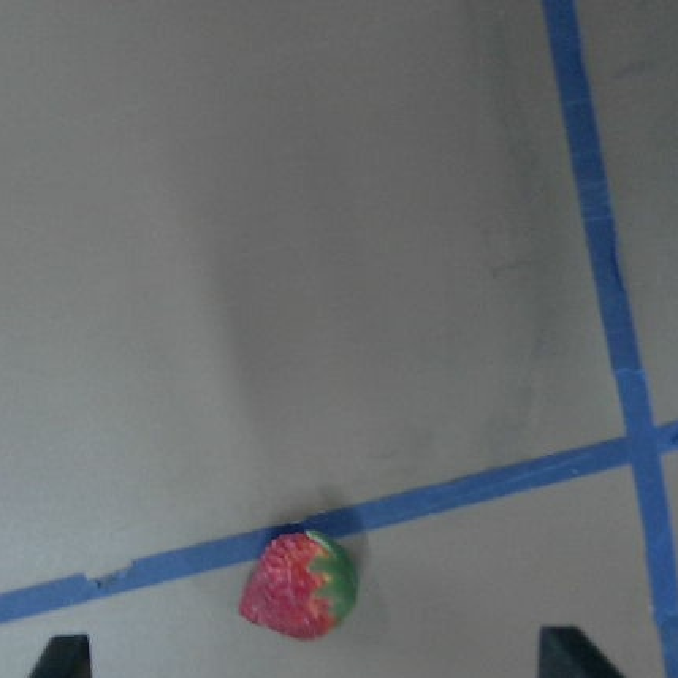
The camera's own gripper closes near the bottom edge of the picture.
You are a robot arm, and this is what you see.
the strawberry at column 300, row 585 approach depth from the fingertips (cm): 5.8
